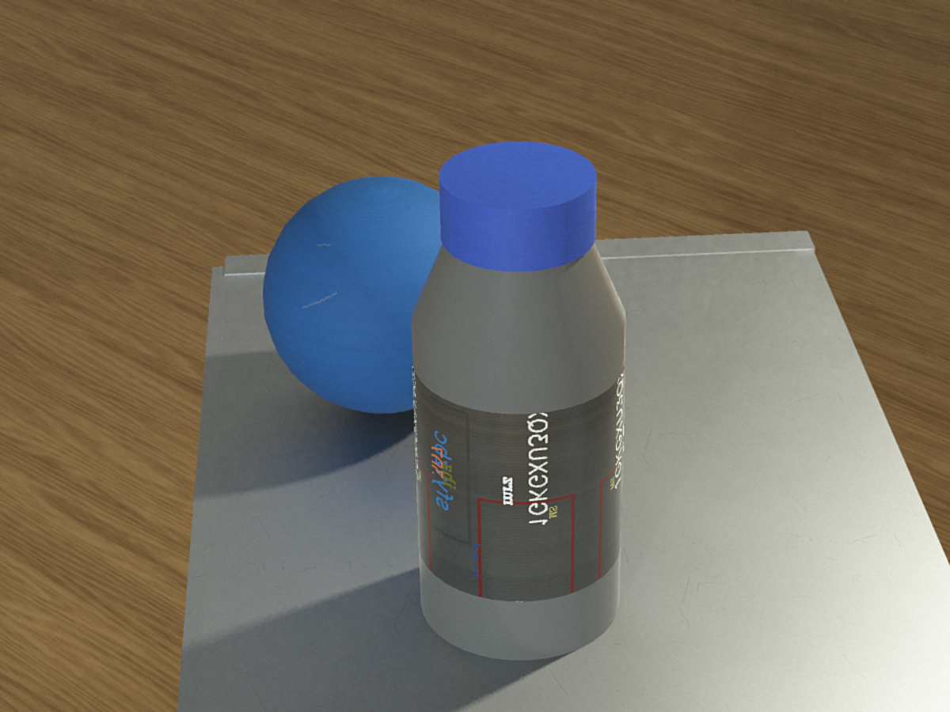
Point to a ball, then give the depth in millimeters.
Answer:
[353, 289], 499 millimeters

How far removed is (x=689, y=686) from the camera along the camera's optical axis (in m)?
0.442

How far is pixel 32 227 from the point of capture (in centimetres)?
178.9

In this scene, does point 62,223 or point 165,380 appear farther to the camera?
point 62,223

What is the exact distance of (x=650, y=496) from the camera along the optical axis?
501 millimetres

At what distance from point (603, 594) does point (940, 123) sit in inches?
61.33

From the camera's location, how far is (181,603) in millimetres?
1345

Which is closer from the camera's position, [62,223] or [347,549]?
[347,549]

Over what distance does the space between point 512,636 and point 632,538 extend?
5.1 cm

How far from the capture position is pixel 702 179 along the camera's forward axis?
6.061ft

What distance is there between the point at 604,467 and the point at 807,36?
1739 millimetres

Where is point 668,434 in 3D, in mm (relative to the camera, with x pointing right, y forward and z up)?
(46, 524, -19)

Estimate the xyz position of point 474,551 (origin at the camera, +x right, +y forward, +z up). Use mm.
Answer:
(0, 439, -39)

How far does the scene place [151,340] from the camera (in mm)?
1625

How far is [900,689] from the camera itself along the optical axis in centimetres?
44.0

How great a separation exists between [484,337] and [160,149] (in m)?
1.535

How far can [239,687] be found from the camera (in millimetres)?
444

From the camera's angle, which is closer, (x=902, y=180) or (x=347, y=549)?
(x=347, y=549)
